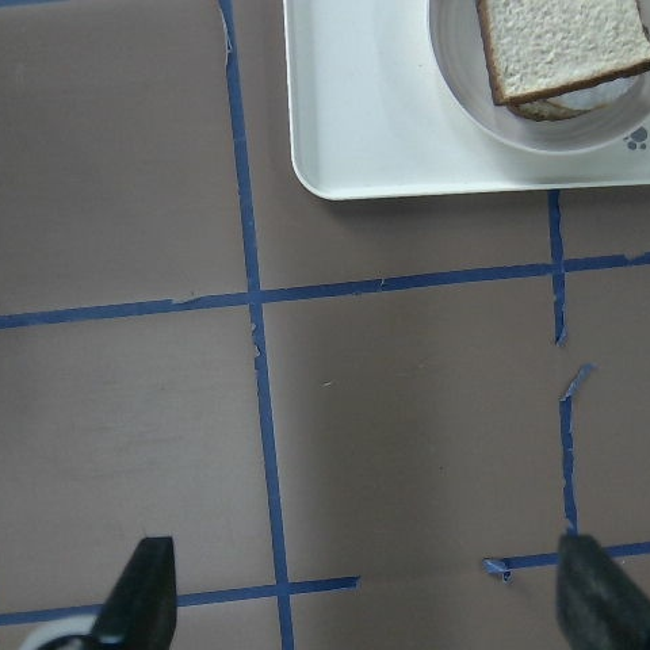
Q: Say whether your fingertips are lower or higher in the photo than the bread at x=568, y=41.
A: lower
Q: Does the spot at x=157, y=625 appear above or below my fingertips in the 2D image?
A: below
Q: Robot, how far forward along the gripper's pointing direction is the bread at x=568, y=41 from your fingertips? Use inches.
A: 12.1 in
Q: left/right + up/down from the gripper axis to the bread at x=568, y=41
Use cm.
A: right by 16.4 cm / up by 22.5 cm
